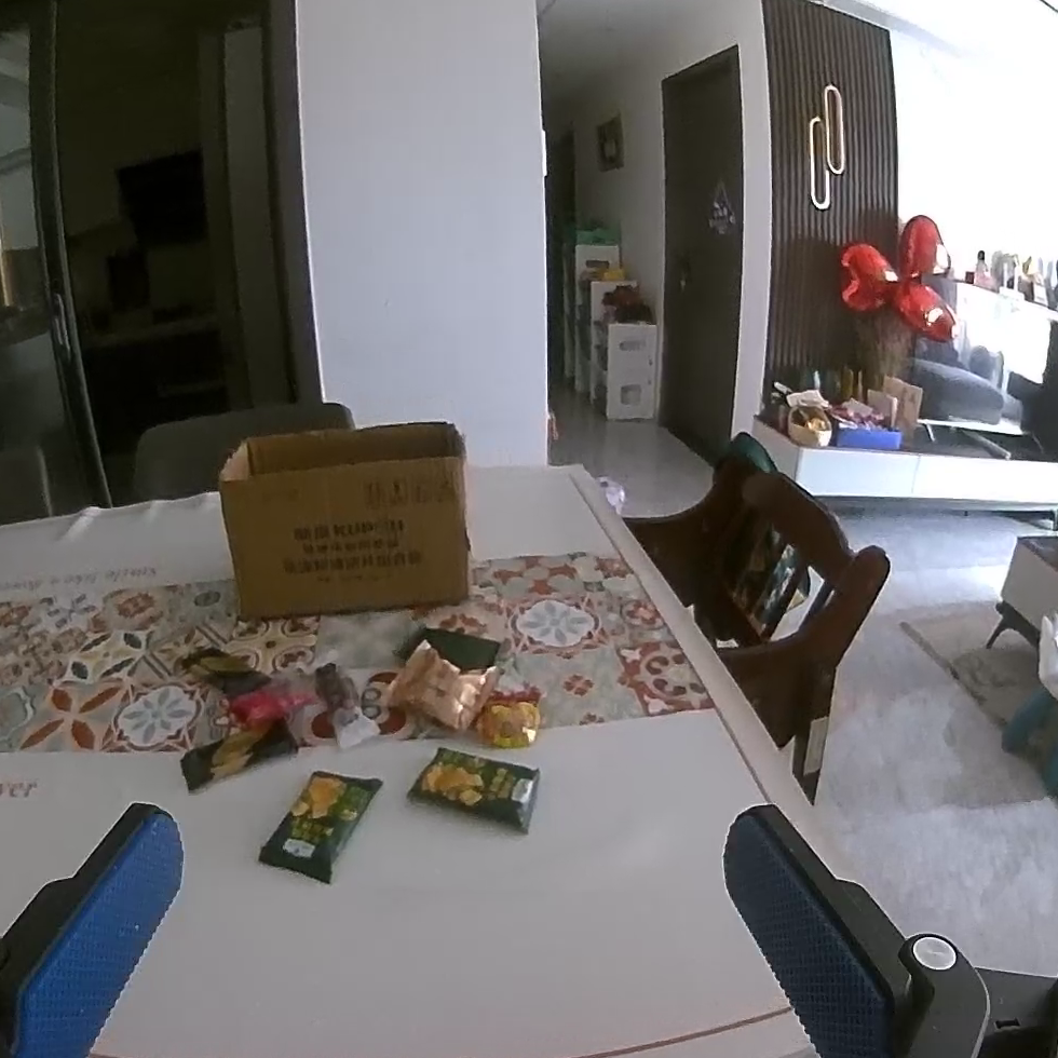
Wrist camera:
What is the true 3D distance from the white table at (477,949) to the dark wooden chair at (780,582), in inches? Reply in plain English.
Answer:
The straight-line distance between the white table at (477,949) and the dark wooden chair at (780,582) is 24.8in.
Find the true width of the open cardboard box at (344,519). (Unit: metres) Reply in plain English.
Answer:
In reality, the open cardboard box at (344,519) is 0.227m wide.
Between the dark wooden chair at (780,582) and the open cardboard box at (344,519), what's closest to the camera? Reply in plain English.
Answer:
Of the dark wooden chair at (780,582) and the open cardboard box at (344,519), the shallower in depth is the open cardboard box.
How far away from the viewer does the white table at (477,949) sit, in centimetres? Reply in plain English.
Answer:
Along the camera's viewing axis, the white table at (477,949) is 34.4cm out.
